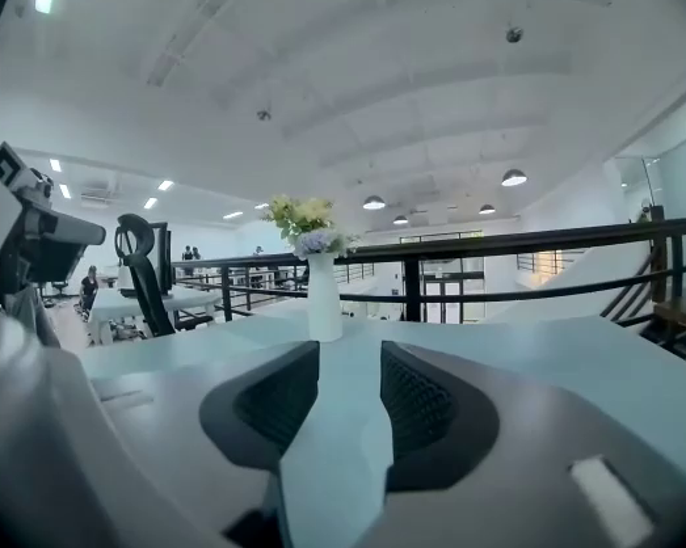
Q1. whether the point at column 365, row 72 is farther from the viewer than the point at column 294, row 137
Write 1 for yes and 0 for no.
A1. 0

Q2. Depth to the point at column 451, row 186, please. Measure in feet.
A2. 17.3 feet

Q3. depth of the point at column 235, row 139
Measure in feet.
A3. 9.2 feet

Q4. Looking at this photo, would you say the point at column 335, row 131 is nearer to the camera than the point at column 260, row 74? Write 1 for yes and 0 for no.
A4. 0

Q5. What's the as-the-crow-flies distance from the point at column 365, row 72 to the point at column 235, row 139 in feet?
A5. 8.2 feet

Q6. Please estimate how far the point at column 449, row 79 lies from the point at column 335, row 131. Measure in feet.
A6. 7.9 feet

